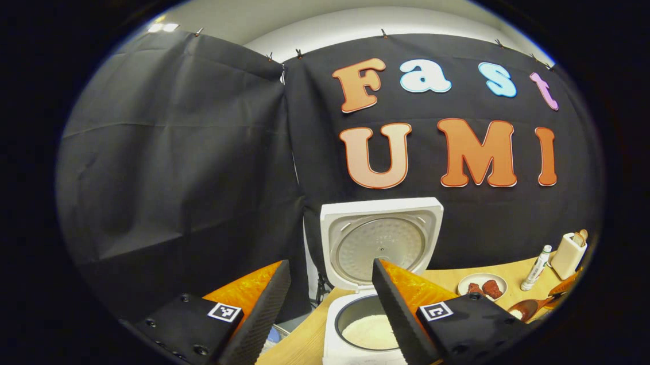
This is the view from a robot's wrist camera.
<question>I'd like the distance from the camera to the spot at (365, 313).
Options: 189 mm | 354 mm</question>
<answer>354 mm</answer>
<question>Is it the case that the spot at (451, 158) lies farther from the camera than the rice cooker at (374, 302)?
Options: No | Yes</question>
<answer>Yes</answer>
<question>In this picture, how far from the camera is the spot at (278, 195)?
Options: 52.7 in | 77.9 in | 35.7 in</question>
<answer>35.7 in</answer>
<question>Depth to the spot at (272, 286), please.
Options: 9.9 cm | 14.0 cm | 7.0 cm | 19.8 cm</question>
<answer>9.9 cm</answer>
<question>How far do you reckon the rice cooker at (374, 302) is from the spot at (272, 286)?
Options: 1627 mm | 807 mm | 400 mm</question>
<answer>400 mm</answer>
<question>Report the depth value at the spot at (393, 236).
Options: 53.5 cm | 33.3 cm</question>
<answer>33.3 cm</answer>
